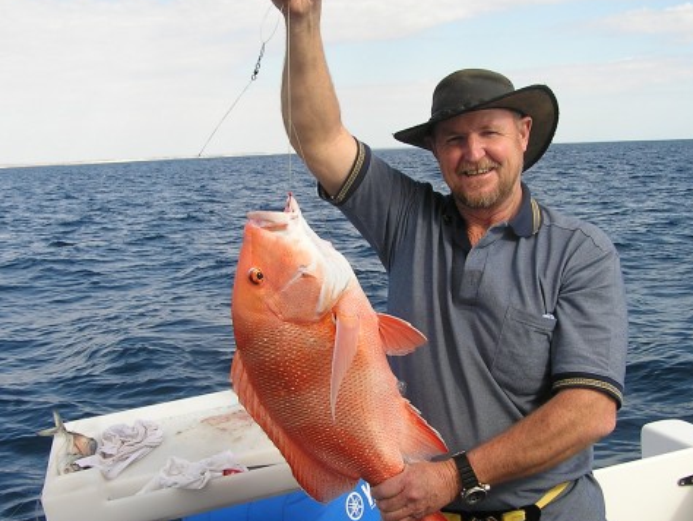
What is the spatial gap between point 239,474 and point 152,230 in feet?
79.2

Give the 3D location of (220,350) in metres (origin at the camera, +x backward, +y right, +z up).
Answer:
(-10.71, -1.55, -1.10)

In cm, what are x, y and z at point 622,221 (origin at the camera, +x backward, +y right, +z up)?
(-2347, 744, 105)

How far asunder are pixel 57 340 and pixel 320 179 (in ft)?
32.4

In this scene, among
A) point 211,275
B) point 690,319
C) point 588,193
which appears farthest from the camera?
point 588,193

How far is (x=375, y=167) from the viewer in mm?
2997

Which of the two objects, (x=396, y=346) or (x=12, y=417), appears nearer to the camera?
(x=396, y=346)

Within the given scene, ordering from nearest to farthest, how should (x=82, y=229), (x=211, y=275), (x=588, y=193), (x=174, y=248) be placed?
1. (x=211, y=275)
2. (x=174, y=248)
3. (x=82, y=229)
4. (x=588, y=193)

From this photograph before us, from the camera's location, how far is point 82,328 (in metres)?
12.6

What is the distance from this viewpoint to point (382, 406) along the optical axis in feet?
7.82

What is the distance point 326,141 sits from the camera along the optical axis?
2893 millimetres

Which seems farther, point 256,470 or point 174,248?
point 174,248

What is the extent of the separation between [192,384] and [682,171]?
46527 mm

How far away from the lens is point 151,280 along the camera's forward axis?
16536 millimetres

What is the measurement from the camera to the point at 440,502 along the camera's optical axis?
8.35 feet

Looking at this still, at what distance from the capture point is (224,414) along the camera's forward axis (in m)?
3.55

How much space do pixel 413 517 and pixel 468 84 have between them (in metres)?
1.39

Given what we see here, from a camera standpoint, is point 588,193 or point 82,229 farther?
point 588,193

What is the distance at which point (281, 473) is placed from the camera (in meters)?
3.17

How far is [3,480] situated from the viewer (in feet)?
24.5

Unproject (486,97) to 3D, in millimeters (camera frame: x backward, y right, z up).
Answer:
(-2844, 454, 530)

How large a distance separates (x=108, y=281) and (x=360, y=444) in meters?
14.9

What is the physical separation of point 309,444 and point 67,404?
722 centimetres
